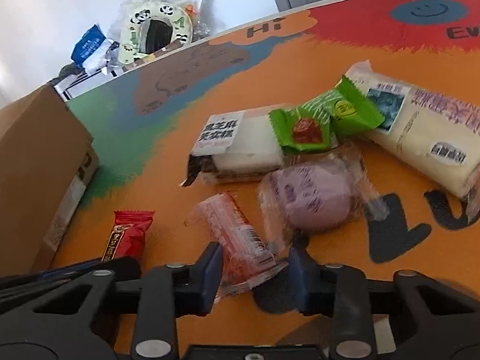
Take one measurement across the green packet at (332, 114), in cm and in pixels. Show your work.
True span ≈ 5.9 cm
Edges: (278, 141), (367, 98)
Span in the image = √((367 − 278)² + (141 − 98)²) = 99 px
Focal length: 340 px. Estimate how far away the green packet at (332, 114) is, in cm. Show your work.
Depth = focal length × true span / span in the image = 340 × 5.9 / 99 = 20.3 cm
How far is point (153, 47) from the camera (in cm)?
162.0
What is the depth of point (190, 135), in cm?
29.6
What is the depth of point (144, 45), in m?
1.584
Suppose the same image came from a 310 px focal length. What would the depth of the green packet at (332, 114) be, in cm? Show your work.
Depth = focal length × true span / span in the image = 310 × 5.9 / 99 = 18.5 cm
